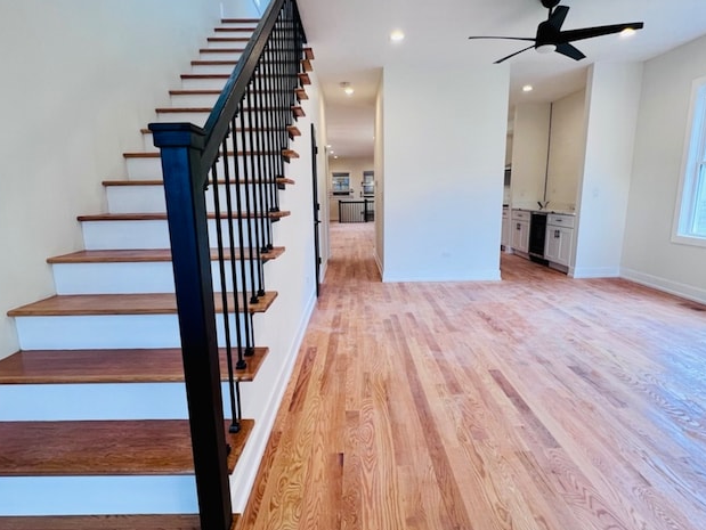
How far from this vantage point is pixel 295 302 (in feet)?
9.10

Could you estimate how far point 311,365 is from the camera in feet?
8.17

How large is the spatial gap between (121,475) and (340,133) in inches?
371

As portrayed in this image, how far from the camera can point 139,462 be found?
44.7 inches

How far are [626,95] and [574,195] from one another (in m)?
1.55

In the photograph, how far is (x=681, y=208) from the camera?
4031 mm

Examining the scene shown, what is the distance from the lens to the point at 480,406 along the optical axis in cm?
196

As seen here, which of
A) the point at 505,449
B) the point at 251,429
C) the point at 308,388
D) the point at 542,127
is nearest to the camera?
the point at 251,429

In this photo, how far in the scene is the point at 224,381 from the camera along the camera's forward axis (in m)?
1.30

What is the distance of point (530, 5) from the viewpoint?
9.80 ft

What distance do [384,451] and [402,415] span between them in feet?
0.99

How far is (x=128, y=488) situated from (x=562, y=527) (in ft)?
4.84

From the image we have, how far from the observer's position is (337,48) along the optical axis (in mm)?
3861

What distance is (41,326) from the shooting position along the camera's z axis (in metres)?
1.46

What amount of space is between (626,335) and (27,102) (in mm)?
4060

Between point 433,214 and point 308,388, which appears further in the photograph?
point 433,214

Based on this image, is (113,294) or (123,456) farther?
(113,294)

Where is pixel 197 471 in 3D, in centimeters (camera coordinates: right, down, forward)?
(-46, 61, 107)

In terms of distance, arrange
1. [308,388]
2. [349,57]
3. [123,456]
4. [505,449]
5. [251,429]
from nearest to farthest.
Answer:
[123,456] → [251,429] → [505,449] → [308,388] → [349,57]

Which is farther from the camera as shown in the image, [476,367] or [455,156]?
[455,156]

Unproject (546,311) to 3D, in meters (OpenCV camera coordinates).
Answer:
(1.91, 0.46, 3.55)

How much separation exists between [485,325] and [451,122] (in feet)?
9.03

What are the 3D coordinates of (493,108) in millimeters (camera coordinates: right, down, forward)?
(1785, -1985, 4574)
